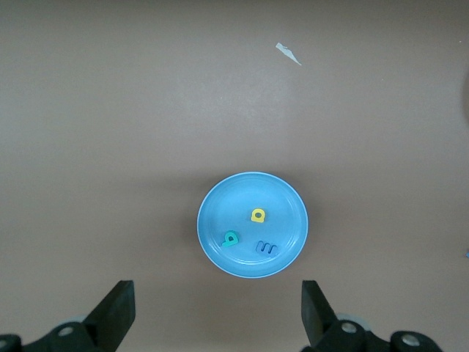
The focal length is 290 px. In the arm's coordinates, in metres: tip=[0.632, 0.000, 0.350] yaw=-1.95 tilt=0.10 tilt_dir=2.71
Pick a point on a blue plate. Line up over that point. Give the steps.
Blue plate: at (253, 216)
Where the gripper would land: (231, 178)
Gap right in the image ≈ 0.036 m
Gap up in the image ≈ -0.073 m
Image right, in the arm's axes = (cos(yaw), sin(yaw)) = (cos(-1.95), sin(-1.95)) = (-0.370, -0.929)
Image up, in the arm's axes = (-sin(yaw), cos(yaw)) = (0.929, -0.370)
Move = gap right · image right + gap up · image up = 0.036 · (-0.370, -0.929) + (-0.073) · (0.929, -0.370) = (-0.081, -0.006) m
Goal = tip + move = (0.632, 0.000) + (-0.081, -0.006) = (0.551, -0.006) m
Distance to move = √((-0.081)² + (-0.006)²) = 0.081 m
Lined up already (within 0.02 m)? 0.081 ≥ 0.02, so no
